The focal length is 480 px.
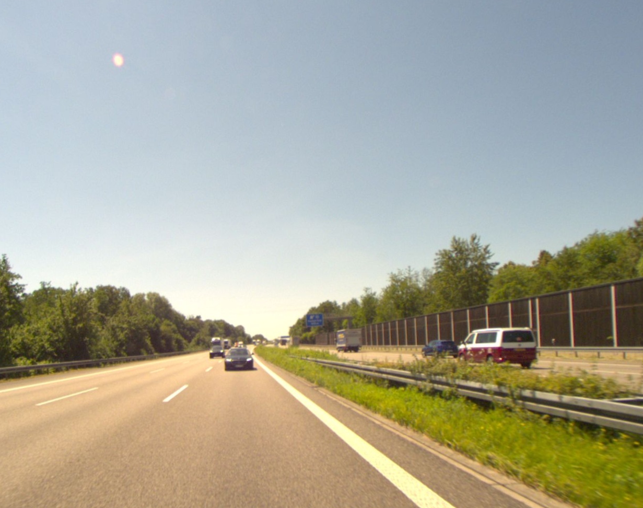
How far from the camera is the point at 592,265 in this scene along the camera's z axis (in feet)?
212

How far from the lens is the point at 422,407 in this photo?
10269 mm

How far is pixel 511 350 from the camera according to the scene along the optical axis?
2294 centimetres

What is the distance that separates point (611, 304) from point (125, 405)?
3319 cm

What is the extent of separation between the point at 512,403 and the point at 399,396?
442cm

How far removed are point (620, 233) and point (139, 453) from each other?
68.7 meters

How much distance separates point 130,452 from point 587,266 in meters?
67.6

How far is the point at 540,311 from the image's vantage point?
4261cm

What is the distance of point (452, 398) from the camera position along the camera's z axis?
9.50 metres

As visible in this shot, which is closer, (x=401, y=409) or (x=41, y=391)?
(x=401, y=409)

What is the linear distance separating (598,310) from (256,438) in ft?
113

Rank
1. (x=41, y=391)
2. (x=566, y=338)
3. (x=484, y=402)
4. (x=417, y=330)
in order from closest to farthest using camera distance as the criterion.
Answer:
(x=484, y=402) → (x=41, y=391) → (x=566, y=338) → (x=417, y=330)

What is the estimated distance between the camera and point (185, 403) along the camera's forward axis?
1307 centimetres

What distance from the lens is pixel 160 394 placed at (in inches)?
613

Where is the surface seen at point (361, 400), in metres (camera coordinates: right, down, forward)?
(0.90, 3.64, 11.76)

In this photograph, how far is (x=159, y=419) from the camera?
32.4ft

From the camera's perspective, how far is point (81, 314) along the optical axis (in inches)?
1648

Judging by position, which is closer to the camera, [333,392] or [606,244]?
[333,392]

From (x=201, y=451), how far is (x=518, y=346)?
1884 centimetres

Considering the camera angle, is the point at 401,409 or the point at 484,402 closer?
the point at 484,402

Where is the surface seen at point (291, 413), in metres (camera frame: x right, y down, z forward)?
(-0.76, 3.75, 10.89)

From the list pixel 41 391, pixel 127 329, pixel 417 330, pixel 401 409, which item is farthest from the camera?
pixel 417 330

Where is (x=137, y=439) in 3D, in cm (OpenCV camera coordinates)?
(-335, 330, 773)
